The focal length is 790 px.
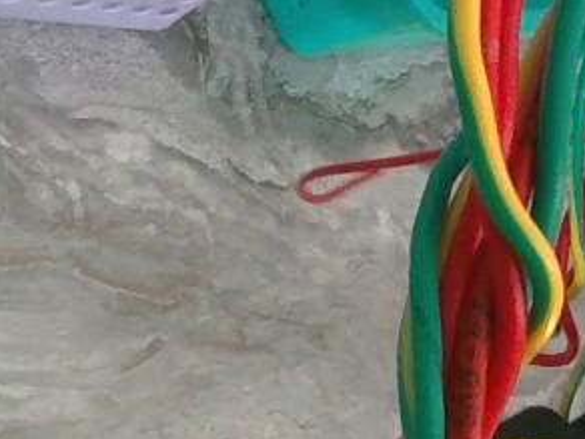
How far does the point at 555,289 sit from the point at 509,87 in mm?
18

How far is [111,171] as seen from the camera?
0.349 m

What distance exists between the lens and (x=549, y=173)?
6.6cm

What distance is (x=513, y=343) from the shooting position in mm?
65

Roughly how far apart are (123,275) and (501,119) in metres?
0.284

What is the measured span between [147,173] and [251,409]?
0.114 m

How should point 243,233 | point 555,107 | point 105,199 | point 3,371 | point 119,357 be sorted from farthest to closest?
point 243,233, point 105,199, point 119,357, point 3,371, point 555,107

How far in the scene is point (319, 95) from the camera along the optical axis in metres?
0.469

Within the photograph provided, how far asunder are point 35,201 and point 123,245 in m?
0.039

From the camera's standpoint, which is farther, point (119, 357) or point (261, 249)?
point (261, 249)

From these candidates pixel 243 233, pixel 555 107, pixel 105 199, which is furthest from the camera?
pixel 243 233

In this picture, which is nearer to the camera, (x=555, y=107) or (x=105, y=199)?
(x=555, y=107)

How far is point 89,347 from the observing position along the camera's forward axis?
31.2 centimetres

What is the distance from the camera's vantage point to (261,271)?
0.388 meters

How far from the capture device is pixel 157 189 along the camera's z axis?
0.362 m

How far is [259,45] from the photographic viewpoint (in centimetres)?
44.8

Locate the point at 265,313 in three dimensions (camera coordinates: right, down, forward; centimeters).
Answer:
(-1.2, 4.5, 38.1)

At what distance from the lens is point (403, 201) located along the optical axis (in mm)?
493

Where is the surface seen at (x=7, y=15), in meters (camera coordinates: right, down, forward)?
(-0.109, -0.079, 0.334)

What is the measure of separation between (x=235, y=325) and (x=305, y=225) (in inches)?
3.16

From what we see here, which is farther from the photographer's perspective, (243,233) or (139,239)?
(243,233)

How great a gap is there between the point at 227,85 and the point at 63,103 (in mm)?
97

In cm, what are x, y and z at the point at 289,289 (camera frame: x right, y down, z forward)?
(-0.1, 3.5, 39.8)
